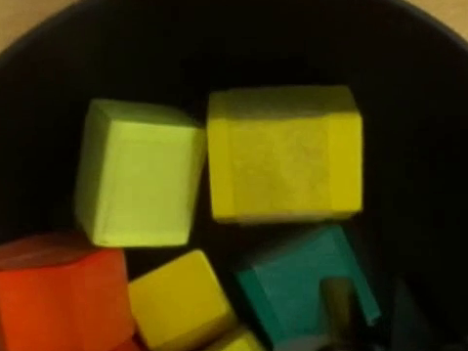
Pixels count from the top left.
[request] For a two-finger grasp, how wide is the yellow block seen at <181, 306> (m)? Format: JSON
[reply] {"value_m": 0.027}
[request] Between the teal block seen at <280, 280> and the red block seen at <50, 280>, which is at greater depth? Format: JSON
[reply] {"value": "teal block"}
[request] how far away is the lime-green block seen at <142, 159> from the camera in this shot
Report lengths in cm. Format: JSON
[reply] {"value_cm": 18.3}
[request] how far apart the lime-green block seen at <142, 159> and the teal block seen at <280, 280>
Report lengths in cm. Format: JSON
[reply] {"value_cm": 5.4}
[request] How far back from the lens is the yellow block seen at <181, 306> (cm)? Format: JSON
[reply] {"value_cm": 20.8}
